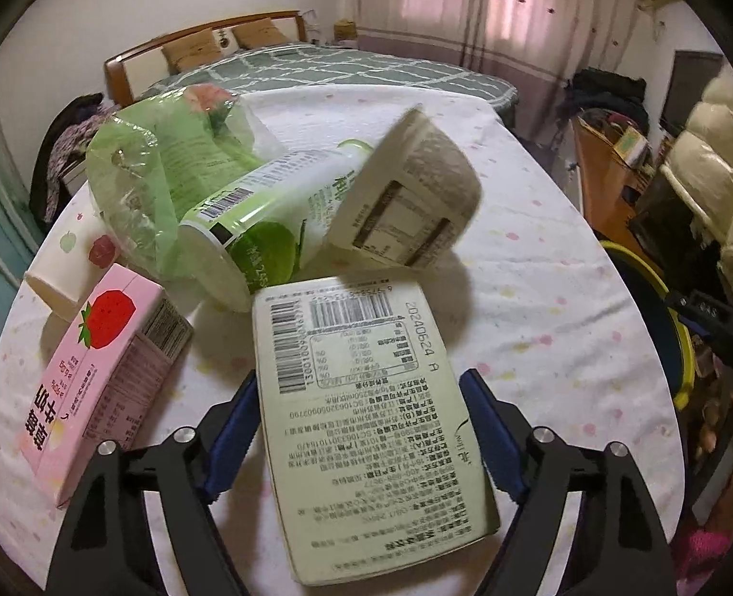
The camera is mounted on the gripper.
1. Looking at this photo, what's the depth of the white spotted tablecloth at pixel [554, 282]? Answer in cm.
17.0 cm
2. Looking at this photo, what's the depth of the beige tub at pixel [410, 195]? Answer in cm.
10.8 cm
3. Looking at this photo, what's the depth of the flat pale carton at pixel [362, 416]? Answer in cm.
8.9 cm
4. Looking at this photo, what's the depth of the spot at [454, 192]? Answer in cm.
11.0 cm
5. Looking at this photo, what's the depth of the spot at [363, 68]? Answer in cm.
132.4 cm
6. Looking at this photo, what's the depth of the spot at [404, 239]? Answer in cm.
11.8 cm
